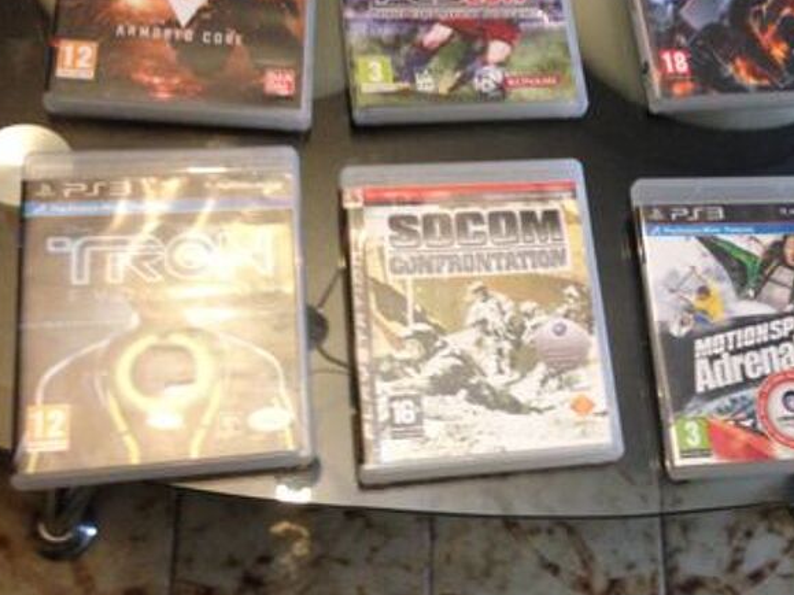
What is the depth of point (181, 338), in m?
0.66
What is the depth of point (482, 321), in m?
0.70
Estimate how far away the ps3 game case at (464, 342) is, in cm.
70.6
